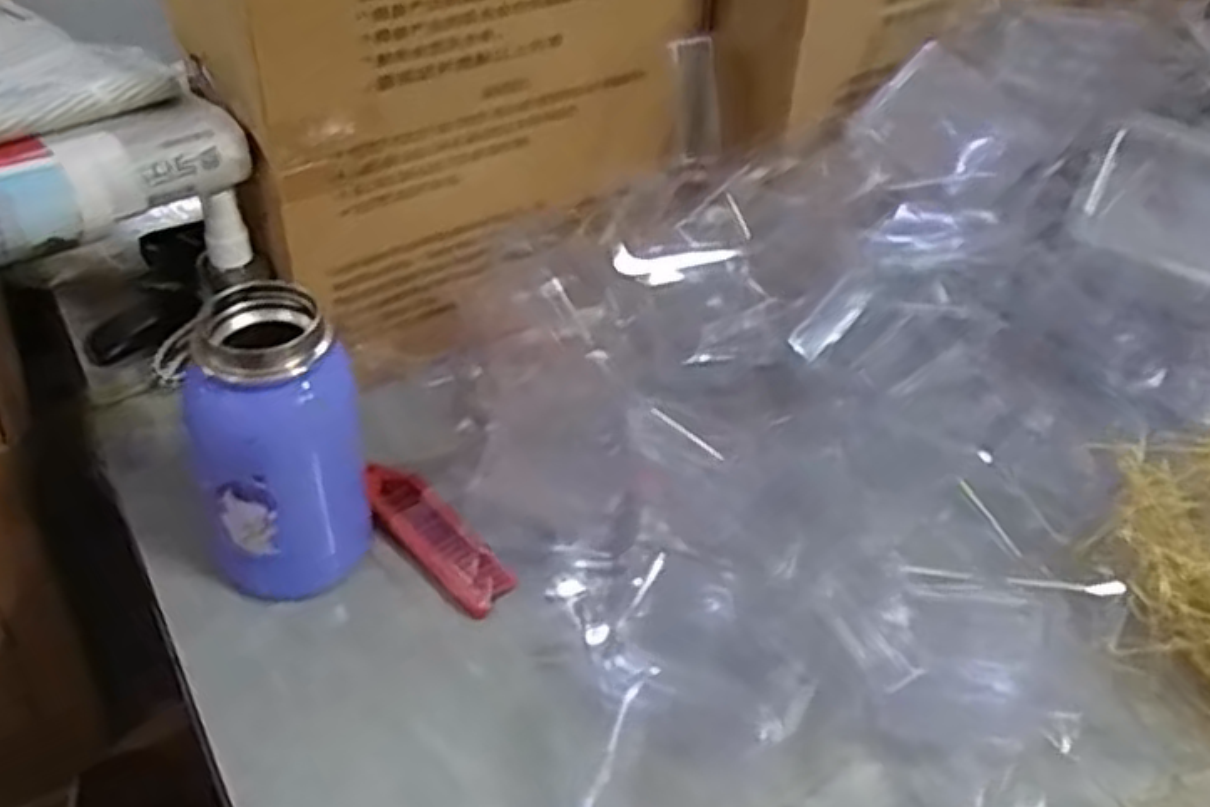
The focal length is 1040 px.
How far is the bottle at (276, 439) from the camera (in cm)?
47.5
